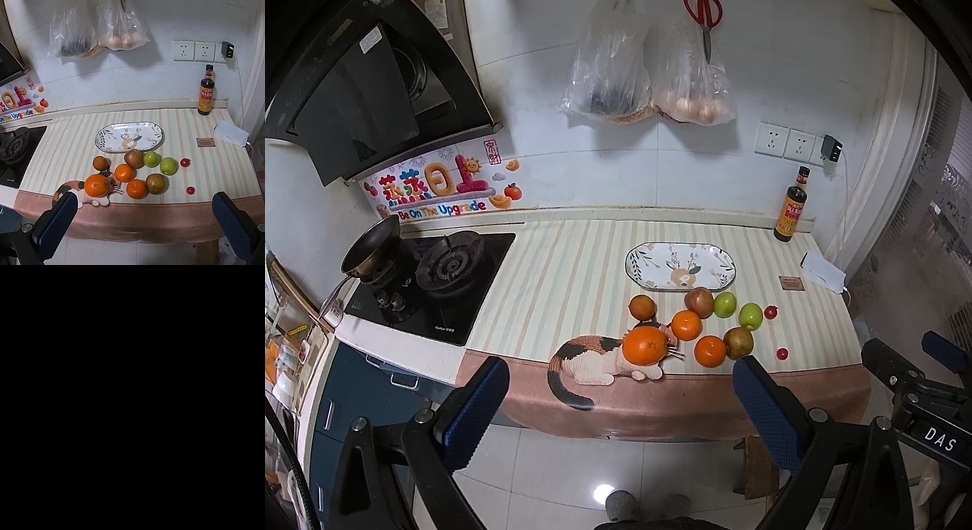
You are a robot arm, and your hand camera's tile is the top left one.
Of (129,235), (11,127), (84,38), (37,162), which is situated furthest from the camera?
(11,127)

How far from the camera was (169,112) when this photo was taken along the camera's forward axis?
0.758 meters

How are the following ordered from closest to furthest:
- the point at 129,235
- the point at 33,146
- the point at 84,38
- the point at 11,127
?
the point at 129,235 → the point at 84,38 → the point at 33,146 → the point at 11,127

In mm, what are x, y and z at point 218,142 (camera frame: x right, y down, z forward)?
(348, 36, 588)

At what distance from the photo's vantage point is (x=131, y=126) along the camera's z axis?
2.316 feet

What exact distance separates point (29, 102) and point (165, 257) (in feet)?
4.449

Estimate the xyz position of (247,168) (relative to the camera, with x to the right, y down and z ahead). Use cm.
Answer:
(42.4, 12.6, 48.0)

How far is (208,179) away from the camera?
487mm

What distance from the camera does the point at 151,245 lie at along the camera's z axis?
3.138ft

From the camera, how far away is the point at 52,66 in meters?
0.658

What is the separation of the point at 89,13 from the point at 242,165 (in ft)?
2.620

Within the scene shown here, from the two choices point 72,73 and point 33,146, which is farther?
point 33,146

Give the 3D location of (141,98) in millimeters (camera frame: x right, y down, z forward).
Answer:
(43, -167, 770)

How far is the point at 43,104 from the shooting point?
82.6cm

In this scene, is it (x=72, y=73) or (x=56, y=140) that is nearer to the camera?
(x=72, y=73)

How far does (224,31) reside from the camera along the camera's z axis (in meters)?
0.476

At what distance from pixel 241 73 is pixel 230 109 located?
215 millimetres

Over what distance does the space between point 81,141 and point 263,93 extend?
82.4 cm

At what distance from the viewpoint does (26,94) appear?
774 millimetres

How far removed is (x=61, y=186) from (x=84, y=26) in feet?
1.938

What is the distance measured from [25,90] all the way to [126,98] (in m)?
0.588

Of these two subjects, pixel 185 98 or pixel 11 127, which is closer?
pixel 185 98

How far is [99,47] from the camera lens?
22.00 inches
